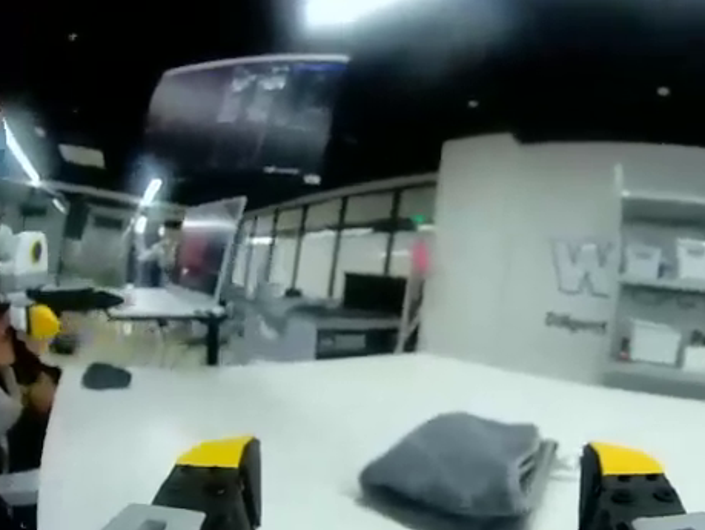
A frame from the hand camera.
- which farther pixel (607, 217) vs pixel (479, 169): pixel (479, 169)
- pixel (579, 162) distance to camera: 2.3 m
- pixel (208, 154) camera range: 0.7 m
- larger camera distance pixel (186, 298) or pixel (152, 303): pixel (186, 298)
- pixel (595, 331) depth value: 2.0 m
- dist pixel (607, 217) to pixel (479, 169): 1.3 m
